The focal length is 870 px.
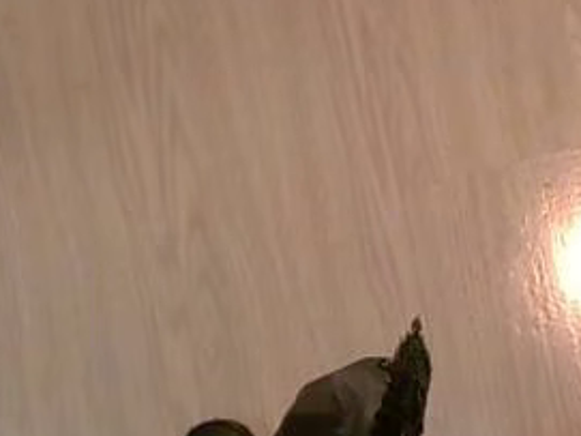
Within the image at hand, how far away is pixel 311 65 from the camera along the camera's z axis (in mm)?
694

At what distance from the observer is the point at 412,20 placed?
67.9 cm

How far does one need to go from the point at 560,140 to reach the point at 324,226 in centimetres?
18.9

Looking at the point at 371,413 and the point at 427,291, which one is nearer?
the point at 371,413

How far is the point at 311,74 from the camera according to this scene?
693mm

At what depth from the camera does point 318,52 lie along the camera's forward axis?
27.34 inches

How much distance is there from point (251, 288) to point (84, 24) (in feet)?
0.85

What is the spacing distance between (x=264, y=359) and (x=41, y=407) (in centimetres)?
18.1

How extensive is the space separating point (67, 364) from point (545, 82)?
427mm

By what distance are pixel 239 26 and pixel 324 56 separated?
74mm

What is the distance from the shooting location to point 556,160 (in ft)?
2.08

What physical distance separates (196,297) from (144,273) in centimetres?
4.6

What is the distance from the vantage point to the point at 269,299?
66.9 centimetres

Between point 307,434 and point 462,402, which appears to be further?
point 462,402

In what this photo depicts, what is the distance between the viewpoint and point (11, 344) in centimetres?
71.8

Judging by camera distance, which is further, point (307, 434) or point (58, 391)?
point (58, 391)

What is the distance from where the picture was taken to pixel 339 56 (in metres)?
0.69

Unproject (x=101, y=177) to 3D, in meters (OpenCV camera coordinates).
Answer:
(-0.146, -0.030, 0.723)

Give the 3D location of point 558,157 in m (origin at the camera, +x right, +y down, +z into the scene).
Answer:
(0.200, -0.046, 0.634)

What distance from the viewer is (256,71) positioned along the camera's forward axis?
70.5 centimetres

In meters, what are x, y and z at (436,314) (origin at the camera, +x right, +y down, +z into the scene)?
(0.108, 0.071, 0.635)
